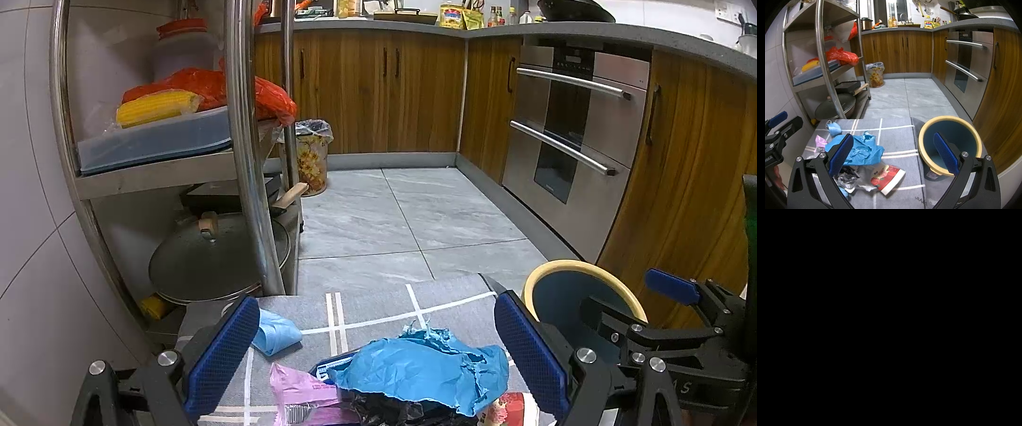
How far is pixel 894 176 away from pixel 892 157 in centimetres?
8.0

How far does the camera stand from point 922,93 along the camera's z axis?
1.097 meters

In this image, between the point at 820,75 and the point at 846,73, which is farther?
the point at 846,73

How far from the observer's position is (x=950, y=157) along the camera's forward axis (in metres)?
0.066

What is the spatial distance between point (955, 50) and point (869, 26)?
132.8 cm

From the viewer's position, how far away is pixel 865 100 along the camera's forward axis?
34.11 inches

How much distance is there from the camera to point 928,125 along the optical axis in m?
0.359

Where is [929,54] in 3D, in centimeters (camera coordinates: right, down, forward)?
(52.3, -75.5, 123.3)

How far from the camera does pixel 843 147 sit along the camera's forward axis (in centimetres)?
8.1

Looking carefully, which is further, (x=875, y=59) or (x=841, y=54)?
(x=875, y=59)

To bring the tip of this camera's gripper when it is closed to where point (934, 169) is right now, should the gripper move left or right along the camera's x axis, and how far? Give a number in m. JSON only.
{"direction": "right", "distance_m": 0.112}

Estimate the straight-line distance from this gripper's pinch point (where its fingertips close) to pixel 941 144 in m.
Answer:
0.064

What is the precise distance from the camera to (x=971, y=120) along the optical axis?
21.33 inches

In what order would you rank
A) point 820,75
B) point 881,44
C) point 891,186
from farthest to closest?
1. point 881,44
2. point 820,75
3. point 891,186

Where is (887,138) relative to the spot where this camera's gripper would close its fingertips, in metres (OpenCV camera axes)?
(-0.027, 0.087, 0.232)

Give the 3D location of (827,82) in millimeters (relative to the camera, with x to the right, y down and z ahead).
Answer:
(-293, -101, 352)

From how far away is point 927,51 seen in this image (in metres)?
1.206

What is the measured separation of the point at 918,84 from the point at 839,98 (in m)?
1.019

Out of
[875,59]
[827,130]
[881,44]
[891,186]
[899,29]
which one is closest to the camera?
[891,186]

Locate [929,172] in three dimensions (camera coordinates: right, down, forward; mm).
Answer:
(134, 253, 296)

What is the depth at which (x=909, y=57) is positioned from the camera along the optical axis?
4.214 ft

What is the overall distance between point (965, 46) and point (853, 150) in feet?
2.867

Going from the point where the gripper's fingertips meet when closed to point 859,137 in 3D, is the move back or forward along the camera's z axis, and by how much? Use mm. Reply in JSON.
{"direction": "forward", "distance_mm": 140}

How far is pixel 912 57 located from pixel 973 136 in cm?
128.9

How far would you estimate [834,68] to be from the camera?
16.93 inches

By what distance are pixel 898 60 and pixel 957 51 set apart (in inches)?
34.60
